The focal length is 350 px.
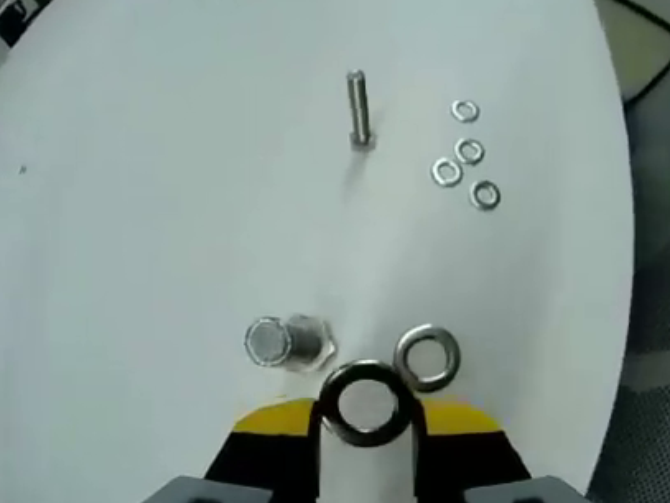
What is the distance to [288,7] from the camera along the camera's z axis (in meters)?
0.28

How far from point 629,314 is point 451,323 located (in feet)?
0.42

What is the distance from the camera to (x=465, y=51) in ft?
0.75

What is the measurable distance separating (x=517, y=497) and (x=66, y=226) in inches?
13.51

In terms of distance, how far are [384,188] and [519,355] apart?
0.413ft

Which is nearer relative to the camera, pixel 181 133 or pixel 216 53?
pixel 181 133

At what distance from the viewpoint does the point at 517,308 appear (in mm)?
174

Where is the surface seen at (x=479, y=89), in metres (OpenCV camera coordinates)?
(0.103, -0.118, 0.218)

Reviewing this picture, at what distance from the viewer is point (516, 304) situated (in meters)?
0.17

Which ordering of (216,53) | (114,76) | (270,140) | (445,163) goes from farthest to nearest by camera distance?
(114,76)
(216,53)
(270,140)
(445,163)

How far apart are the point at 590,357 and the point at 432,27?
0.28 meters

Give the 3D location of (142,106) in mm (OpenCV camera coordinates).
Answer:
(-179, -131, 265)

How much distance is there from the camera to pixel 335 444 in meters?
0.17

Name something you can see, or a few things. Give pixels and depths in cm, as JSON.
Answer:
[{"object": "thin upright stud", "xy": [356, 109], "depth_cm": 18.1}, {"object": "thick threaded stud", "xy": [287, 341], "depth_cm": 12.5}, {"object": "white table", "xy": [144, 176], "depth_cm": 23.9}, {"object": "dark metal washer", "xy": [364, 403], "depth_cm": 17.4}]

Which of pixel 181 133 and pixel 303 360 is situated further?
pixel 181 133

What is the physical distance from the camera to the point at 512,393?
0.16 metres

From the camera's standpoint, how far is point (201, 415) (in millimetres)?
184

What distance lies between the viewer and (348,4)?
0.27 meters
